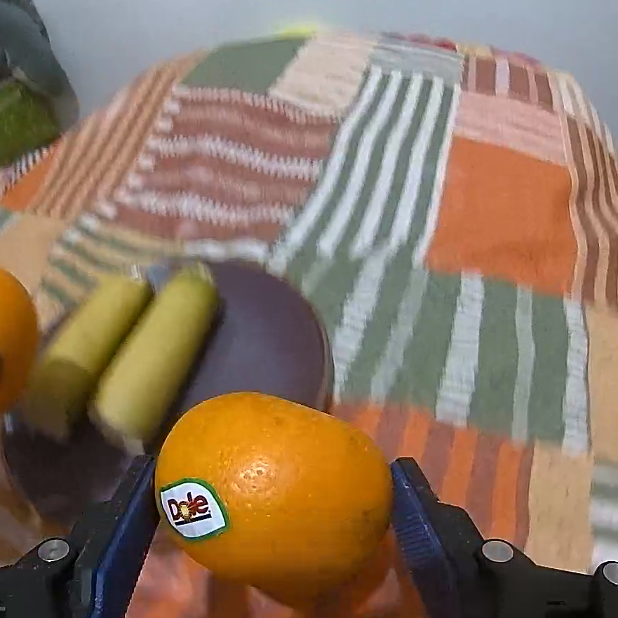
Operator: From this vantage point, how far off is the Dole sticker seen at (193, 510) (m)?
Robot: 0.09 meters
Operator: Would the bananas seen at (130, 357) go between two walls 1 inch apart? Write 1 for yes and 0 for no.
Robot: 0
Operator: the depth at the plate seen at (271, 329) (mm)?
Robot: 242 millimeters
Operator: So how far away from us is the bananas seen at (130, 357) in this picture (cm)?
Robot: 21 centimeters
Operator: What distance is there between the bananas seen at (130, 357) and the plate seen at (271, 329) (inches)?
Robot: 3 inches
